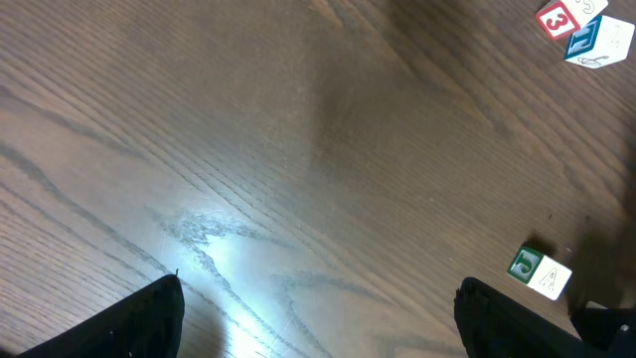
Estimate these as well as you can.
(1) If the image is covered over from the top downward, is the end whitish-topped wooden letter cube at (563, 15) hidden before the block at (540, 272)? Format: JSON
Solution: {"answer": "yes"}
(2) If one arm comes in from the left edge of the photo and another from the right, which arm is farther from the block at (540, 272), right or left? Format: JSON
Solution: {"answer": "left"}
